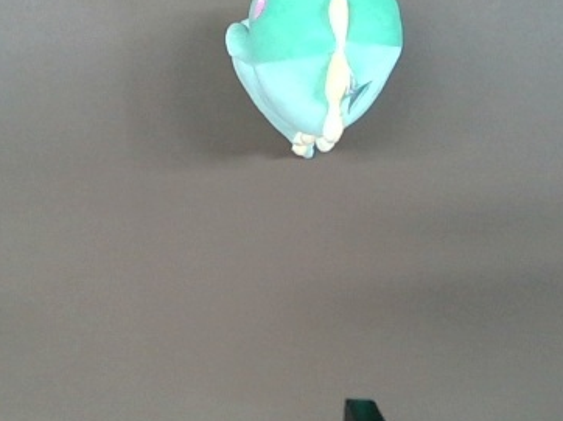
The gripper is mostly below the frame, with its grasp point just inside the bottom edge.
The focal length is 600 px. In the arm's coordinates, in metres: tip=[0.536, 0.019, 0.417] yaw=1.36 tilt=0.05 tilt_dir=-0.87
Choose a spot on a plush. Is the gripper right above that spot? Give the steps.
Plush: pixel (318, 47)
Spot straight below the gripper: (211, 187)
Gap right in the picture ≈ 0.075 m
Gap up in the picture ≈ 0.116 m
Picture right, in the arm's axes = (cos(yaw), sin(yaw)) = (cos(1.36), sin(1.36)) = (0.209, 0.978)
Picture up, in the arm's axes = (-sin(yaw), cos(yaw)) = (-0.978, 0.209)
Move = gap right × picture right + gap up × picture up = 0.075 × (0.209, 0.978) + 0.116 × (-0.978, 0.209) = (-0.098, 0.098) m
Target = tip + move = (0.536, 0.019) + (-0.098, 0.098) = (0.438, 0.117) m
Length of the move = √((-0.098)² + 0.098²) = 0.139 m
Lined up (within 0.02 m)? 0.139 ≥ 0.02, so no
